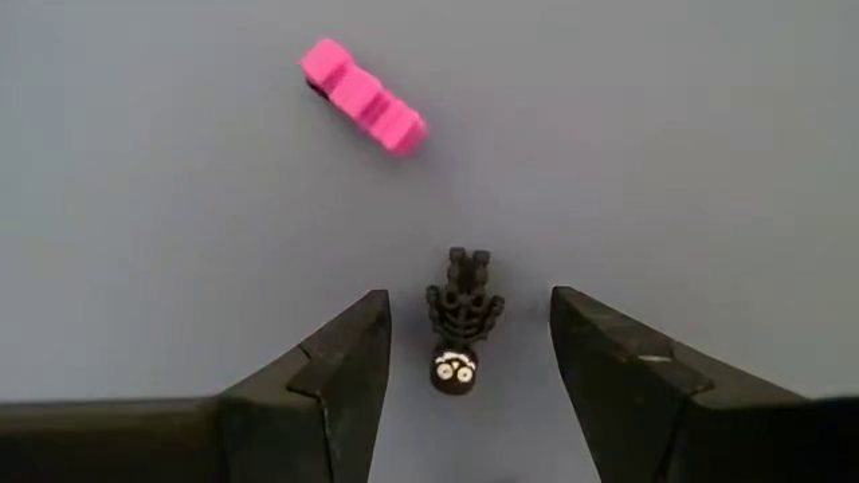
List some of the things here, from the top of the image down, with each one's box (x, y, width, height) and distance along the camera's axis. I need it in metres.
- pink plastic toy block: [299, 39, 128, 117]; 0.103 m
- black skeleton toy figure: [427, 248, 78, 146]; 0.103 m

